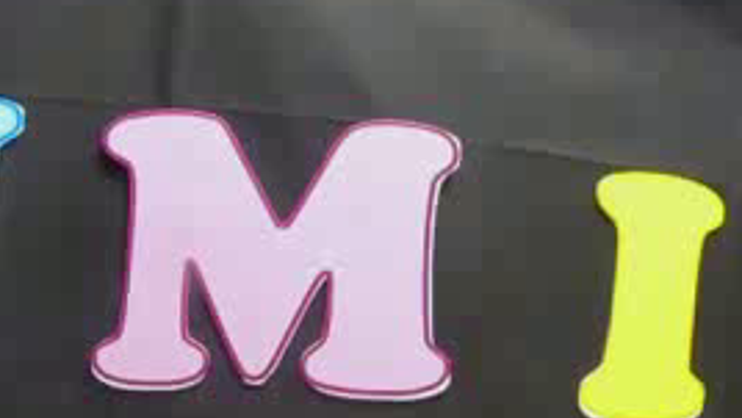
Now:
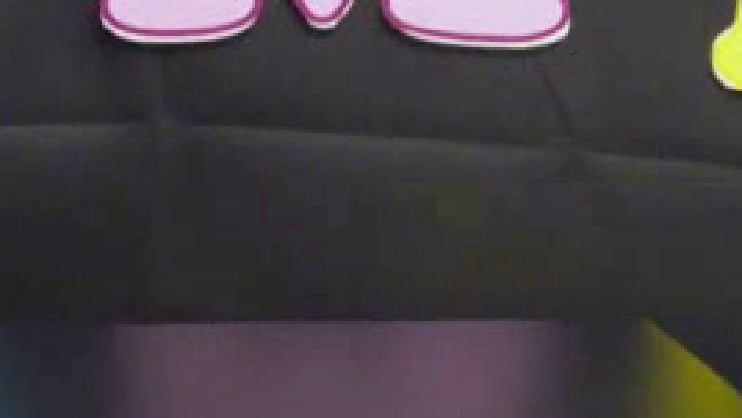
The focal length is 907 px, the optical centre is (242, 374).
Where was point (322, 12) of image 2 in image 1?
[254, 372]
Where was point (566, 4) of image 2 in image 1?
[447, 362]
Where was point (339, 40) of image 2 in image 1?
[266, 393]
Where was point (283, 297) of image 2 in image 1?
out of view
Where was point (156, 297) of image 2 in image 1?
out of view
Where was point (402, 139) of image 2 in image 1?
out of view
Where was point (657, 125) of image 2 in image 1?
out of view
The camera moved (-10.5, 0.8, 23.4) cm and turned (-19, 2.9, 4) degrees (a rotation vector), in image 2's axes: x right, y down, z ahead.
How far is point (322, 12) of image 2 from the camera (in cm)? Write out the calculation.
Same point in image 1: (254, 372)
Lens distortion: too large to triangulate
Depth by eye ≈ 63.0 cm
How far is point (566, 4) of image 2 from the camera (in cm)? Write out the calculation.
Same point in image 1: (447, 362)
Lens distortion: too large to triangulate
Depth by eye ≈ 64.8 cm
